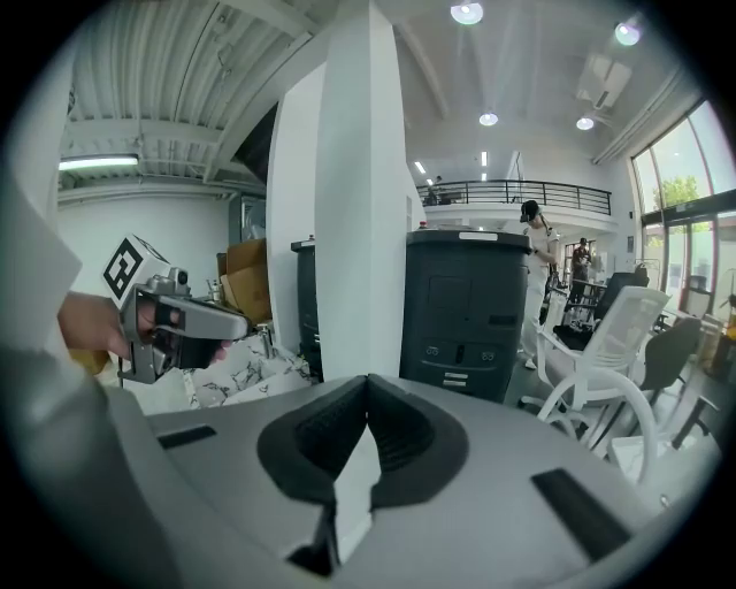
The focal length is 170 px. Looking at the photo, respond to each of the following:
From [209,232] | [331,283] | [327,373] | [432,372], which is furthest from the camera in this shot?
[209,232]

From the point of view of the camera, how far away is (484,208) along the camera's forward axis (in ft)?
14.307

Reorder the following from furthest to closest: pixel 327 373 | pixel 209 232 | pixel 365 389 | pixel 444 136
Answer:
1. pixel 444 136
2. pixel 209 232
3. pixel 327 373
4. pixel 365 389

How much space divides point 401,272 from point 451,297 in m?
0.216

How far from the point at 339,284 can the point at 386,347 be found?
0.263 metres

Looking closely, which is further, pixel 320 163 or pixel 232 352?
pixel 232 352

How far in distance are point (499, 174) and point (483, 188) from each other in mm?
723

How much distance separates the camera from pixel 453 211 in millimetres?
4873

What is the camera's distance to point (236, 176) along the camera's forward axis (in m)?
2.248

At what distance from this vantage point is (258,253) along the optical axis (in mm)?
1178

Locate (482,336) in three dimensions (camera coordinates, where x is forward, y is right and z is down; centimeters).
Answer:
(59.6, 44.8, 17.6)

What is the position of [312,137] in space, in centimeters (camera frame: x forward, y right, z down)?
(117.2, -48.1, -133.7)

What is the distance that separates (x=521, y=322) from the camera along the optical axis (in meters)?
0.561

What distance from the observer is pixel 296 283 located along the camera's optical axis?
1.299 metres

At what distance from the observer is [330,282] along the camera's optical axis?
0.506 m

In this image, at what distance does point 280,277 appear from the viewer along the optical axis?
1.197 metres

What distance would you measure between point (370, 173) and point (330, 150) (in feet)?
0.580

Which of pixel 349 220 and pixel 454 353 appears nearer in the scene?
pixel 349 220

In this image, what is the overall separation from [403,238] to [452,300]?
296mm

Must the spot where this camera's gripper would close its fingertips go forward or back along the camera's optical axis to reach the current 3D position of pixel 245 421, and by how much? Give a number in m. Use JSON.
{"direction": "back", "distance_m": 0.062}

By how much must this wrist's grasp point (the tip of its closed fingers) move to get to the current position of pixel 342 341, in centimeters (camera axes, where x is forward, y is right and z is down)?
(41.7, -7.3, 10.0)

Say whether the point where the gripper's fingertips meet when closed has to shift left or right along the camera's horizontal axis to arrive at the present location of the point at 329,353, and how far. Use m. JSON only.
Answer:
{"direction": "left", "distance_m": 0.125}

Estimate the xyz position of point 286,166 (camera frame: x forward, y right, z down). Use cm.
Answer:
(108.0, -61.4, -95.4)

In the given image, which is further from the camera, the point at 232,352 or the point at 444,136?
the point at 444,136

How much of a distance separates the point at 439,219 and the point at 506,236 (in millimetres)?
5474

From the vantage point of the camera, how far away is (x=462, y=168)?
171.28 inches

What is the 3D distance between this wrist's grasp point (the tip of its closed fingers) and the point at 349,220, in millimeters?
406
